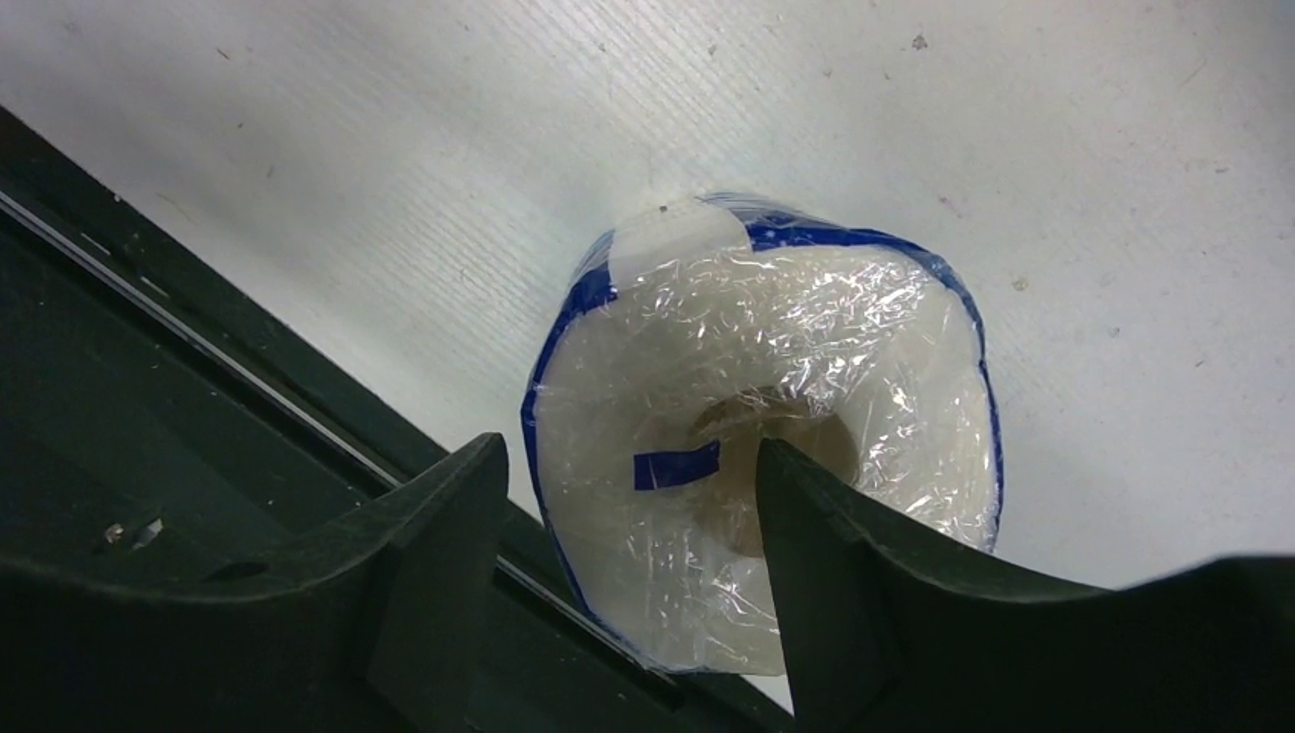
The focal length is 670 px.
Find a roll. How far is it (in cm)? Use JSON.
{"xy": [758, 321], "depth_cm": 12.8}
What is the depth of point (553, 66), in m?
0.220
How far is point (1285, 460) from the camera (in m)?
0.266
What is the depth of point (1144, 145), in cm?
23.0
